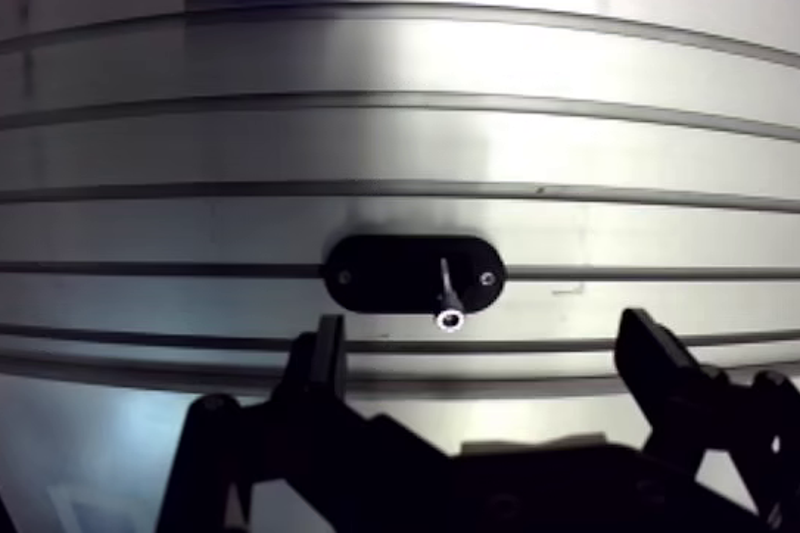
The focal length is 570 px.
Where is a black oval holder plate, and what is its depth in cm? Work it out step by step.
Position in the image: (382, 271)
Endpoints: (323, 275), (504, 275)
Size in the image = 504 - 323 = 181 px
Real size ≈ 10.4 cm
Distance = focal length × real size / size in the image = 570 × 10.4 / 181 = 32.8 cm
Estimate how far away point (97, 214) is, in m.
0.32
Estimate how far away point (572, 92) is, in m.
0.29
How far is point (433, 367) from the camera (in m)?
0.36
